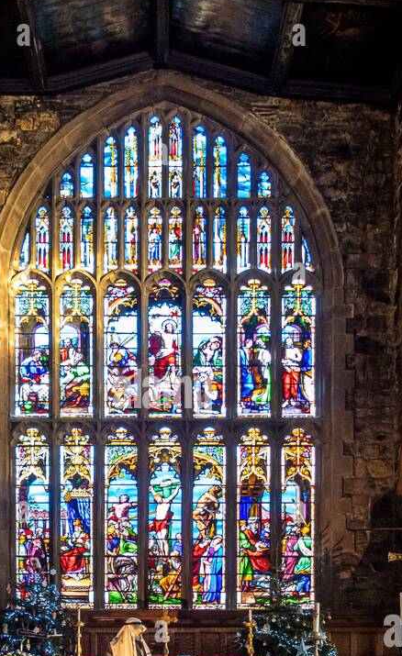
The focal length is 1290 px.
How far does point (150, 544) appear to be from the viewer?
17132 mm

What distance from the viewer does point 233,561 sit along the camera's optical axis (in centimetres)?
1699

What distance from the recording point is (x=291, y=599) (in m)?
16.3

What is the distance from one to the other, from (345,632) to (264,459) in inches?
103

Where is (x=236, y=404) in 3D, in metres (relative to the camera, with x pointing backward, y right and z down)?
(-17.56, 0.48, 1.04)

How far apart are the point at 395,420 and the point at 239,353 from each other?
2.36 metres

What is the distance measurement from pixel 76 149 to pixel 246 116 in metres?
2.37

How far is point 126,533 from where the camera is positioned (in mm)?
17165

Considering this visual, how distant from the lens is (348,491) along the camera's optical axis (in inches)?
655

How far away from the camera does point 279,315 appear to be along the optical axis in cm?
1779

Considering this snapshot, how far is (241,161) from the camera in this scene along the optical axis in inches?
720

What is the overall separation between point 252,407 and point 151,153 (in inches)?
152

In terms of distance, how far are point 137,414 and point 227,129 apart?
4.19 metres

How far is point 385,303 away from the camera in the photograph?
17.3 meters

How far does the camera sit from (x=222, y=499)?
17273mm

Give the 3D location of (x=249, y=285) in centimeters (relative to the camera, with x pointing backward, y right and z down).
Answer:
(-1798, 67, -58)

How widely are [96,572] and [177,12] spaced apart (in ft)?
24.1

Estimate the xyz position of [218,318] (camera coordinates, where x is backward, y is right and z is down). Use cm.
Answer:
(-1793, 25, -12)
